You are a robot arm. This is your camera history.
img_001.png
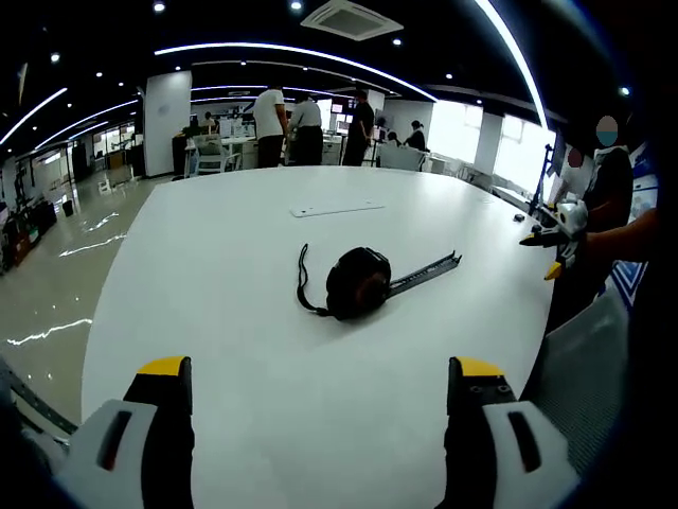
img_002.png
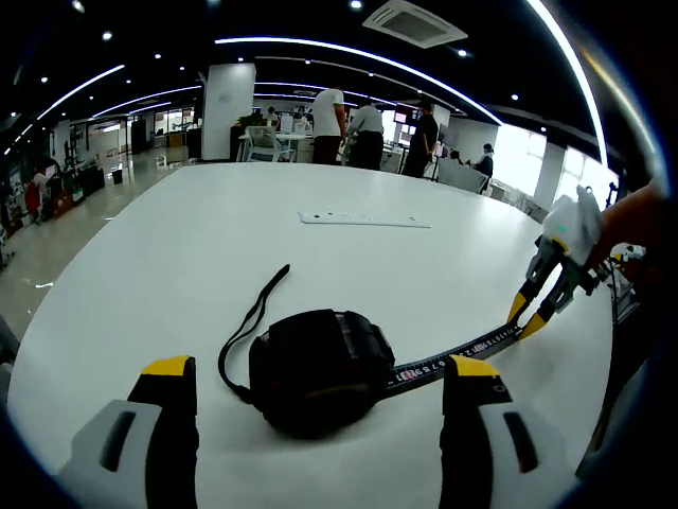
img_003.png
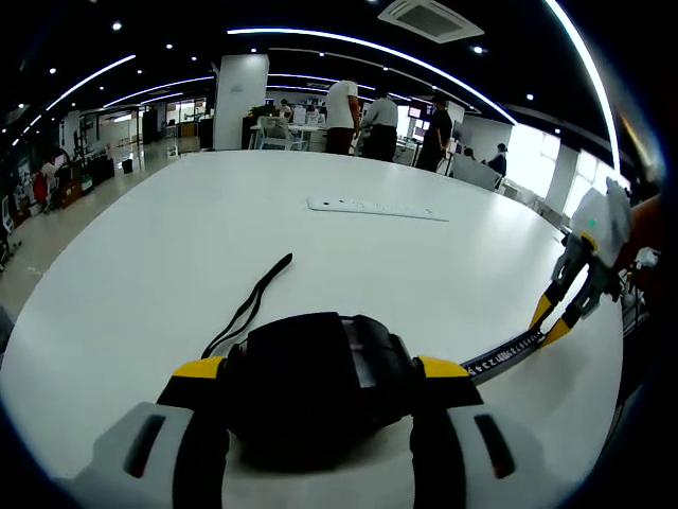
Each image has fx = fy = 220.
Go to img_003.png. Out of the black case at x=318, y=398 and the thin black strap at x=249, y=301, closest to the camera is the black case.
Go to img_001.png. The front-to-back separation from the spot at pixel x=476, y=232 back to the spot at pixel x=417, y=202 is 157 mm.
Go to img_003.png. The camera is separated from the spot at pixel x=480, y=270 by 282 mm.
